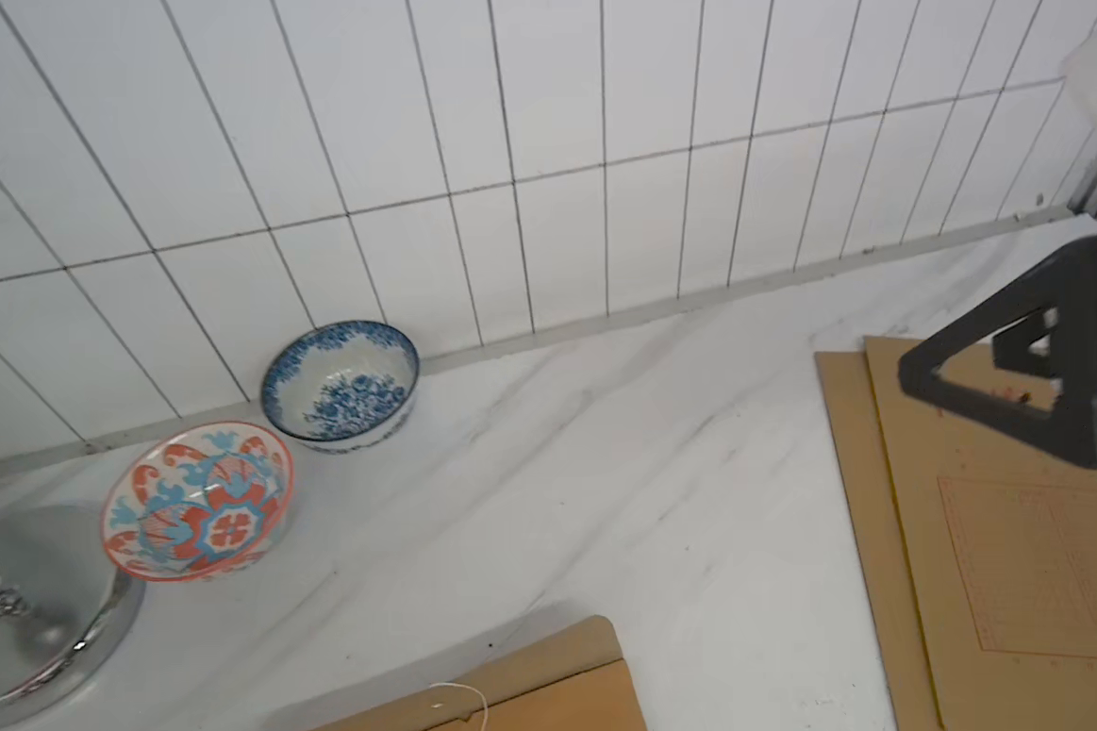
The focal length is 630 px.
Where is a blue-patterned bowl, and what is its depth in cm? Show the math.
Pixel: (340, 384)
Endpoints: (263, 387), (415, 387)
Size in pixels = 415 - 263 = 152 px
Actual size ≈ 11.5 cm
Distance from the camera = focal length · actual size / size in pixels = 630 · 11.5 / 152 = 47.7 cm
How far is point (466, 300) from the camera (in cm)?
56.6
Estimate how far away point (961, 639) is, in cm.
42.9
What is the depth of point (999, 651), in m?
0.42
